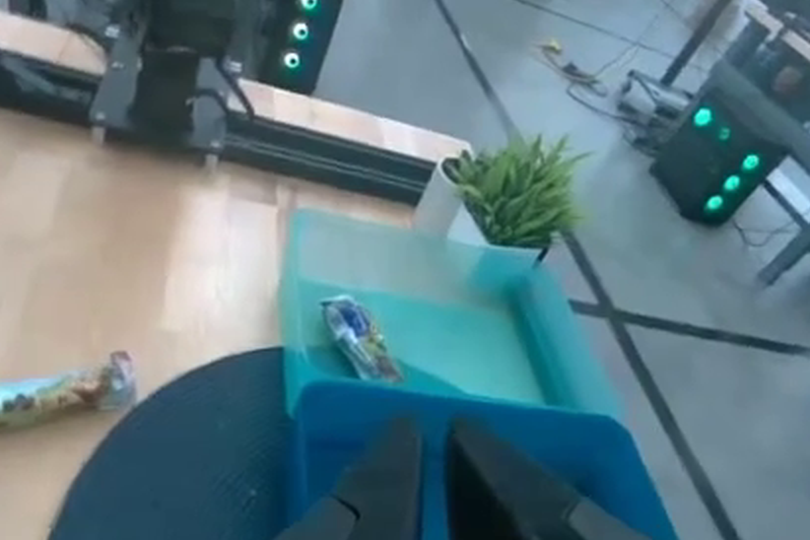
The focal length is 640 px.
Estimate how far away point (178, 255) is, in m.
0.553
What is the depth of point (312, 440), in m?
0.450
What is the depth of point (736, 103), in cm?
372.0
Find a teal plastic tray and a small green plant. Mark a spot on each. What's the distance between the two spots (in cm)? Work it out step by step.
Teal plastic tray: at (468, 306), depth ≈ 64.9 cm
Small green plant: at (511, 180), depth ≈ 58.5 cm
Offset in the image plane ≈ 11.7 cm
Depth offset = 64.9 − 58.5 = 6.4 cm
Distance = √(offset in the image plane² + depth offset²) = √(11.7² + 6.4²) = 13.3 cm
